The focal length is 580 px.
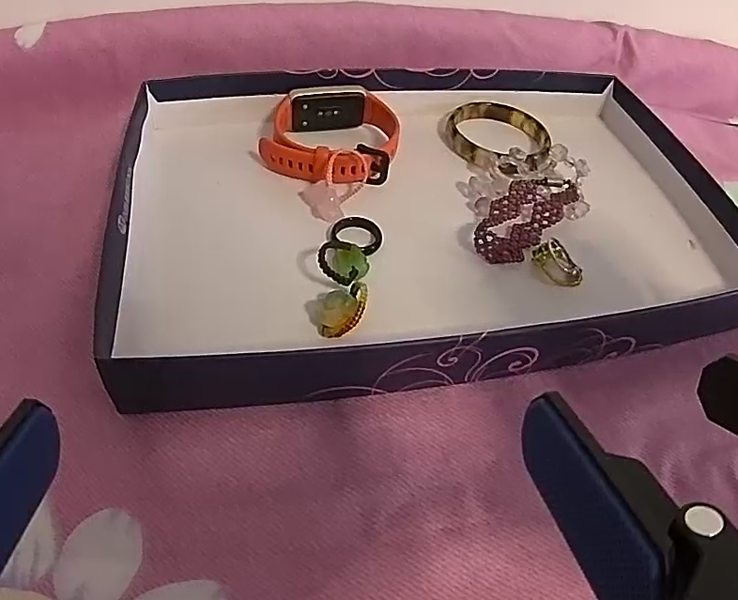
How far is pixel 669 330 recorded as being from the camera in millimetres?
219

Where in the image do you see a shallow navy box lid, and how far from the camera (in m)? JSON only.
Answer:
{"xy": [378, 376], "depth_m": 0.191}

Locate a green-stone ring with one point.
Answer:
[557, 265]

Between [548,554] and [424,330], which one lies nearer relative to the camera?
[548,554]

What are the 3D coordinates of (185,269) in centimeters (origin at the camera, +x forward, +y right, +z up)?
(22.8, -7.5, 1.2)

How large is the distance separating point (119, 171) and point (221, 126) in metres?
0.090

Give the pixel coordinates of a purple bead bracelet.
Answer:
[519,221]

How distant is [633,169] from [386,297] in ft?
0.635

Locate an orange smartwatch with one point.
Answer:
(331, 146)

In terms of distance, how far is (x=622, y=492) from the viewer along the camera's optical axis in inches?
3.26

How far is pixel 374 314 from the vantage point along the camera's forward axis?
0.226 meters

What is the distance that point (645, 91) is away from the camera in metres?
0.415

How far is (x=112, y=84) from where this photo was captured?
32.8cm

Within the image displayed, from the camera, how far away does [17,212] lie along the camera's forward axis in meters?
0.244

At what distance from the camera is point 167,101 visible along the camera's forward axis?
28.7cm

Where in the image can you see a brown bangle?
[498, 133]

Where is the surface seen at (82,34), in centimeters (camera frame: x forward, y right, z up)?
(31.0, -18.2, 17.0)

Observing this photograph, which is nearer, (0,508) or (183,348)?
(0,508)

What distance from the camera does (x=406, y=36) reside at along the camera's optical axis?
1.171 ft

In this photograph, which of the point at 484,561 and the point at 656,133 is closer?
the point at 484,561

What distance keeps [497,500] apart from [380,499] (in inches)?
1.52

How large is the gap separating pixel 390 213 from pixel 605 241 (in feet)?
0.360

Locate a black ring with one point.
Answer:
[357, 235]
